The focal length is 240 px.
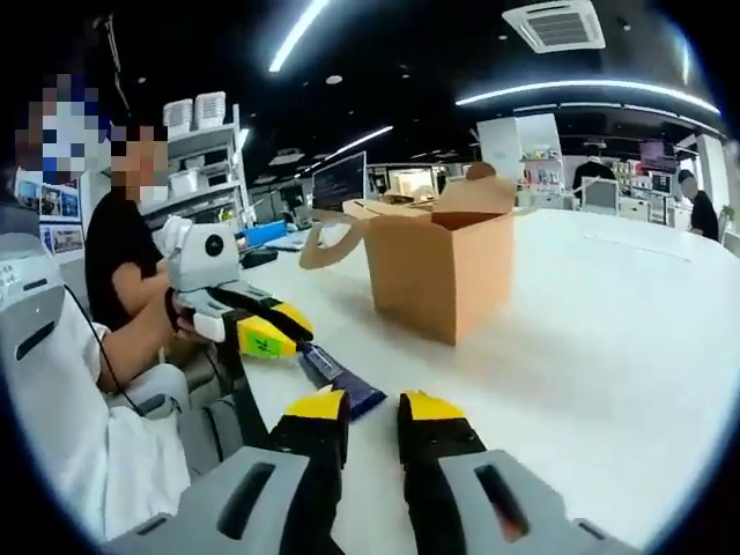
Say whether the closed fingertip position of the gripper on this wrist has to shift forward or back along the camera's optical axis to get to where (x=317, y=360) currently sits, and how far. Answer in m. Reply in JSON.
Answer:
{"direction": "forward", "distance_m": 0.027}

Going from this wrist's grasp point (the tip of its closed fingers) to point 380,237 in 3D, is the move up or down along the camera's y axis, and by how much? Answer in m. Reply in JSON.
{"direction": "up", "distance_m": 0.088}

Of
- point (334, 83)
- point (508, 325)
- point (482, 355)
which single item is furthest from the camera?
point (334, 83)

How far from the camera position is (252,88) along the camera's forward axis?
217.2cm

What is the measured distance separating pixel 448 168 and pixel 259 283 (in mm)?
5688

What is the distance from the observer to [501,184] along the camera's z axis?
208 millimetres

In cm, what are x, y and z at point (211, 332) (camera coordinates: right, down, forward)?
(-13.5, 4.5, 16.7)

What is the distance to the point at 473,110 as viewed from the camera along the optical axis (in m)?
3.818

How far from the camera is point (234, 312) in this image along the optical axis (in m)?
0.177

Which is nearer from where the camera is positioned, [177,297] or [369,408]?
[369,408]

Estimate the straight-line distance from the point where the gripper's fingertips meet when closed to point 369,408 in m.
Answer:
0.022

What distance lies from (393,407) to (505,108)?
5722mm

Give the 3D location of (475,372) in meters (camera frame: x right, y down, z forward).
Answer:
(0.064, 0.059, 0.135)

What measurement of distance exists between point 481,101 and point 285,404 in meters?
5.251

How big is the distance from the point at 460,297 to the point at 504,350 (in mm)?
51

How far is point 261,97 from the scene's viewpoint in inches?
97.93

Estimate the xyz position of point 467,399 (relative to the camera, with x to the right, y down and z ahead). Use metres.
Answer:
(0.052, 0.067, 0.117)

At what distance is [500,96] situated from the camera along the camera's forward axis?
123.19 inches

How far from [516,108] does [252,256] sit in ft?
18.669

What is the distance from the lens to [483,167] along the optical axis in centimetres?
22.8

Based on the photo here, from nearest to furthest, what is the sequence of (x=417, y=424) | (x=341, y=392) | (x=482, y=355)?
(x=417, y=424), (x=341, y=392), (x=482, y=355)

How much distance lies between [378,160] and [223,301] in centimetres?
571.5

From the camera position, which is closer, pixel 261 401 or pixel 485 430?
pixel 485 430

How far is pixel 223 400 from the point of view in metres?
0.284

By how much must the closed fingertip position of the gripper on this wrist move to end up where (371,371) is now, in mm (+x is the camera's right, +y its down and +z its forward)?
(-13, 7, 28)

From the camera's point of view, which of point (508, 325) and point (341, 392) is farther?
point (508, 325)

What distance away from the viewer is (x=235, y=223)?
6.410ft
